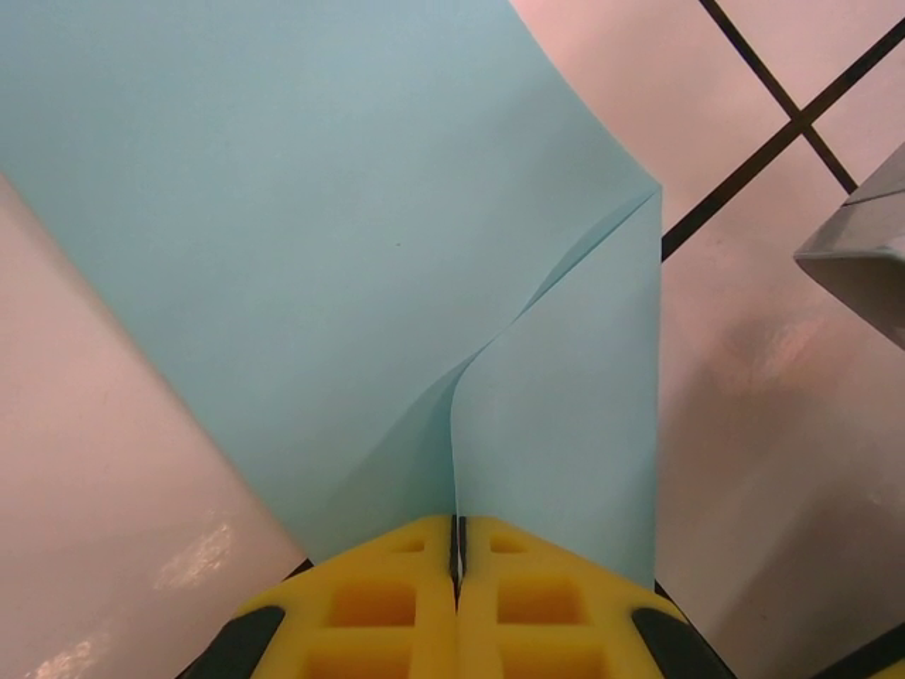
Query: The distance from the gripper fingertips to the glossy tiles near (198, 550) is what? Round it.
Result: About 4 centimeters
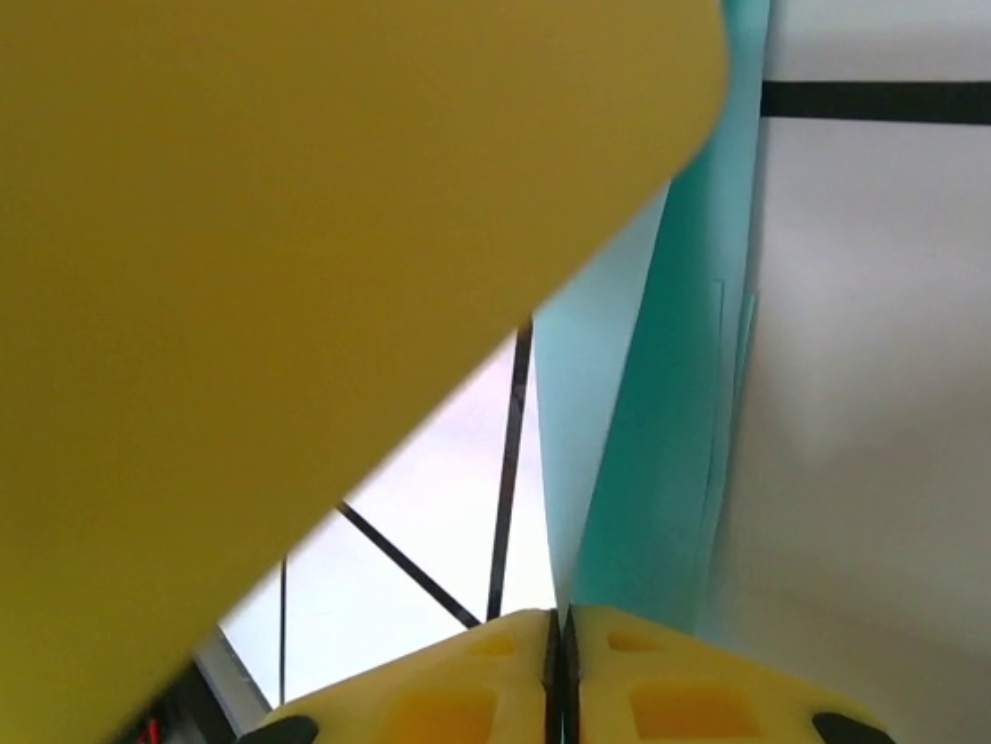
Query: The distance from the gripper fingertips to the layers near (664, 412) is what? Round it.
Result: About 3 centimeters
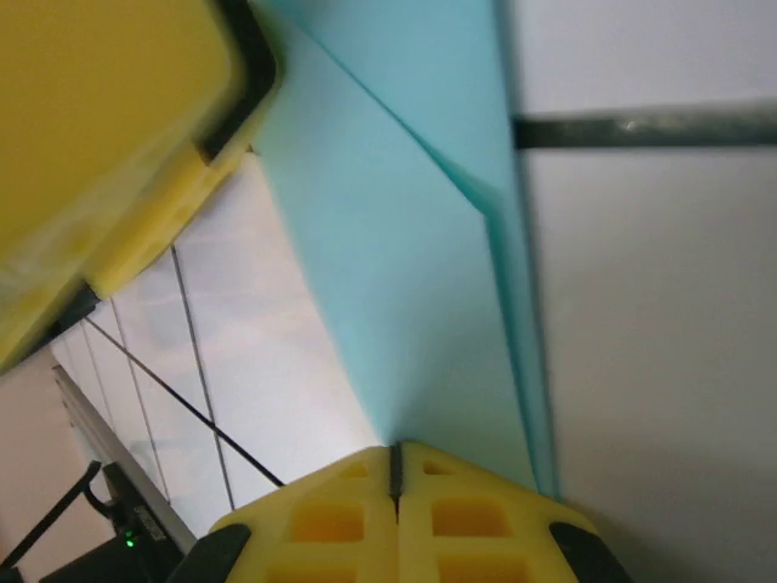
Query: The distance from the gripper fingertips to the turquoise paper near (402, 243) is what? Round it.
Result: About 5 centimeters
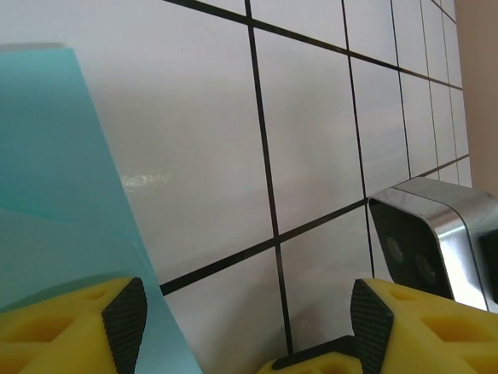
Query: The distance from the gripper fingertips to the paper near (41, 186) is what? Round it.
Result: About 6 centimeters
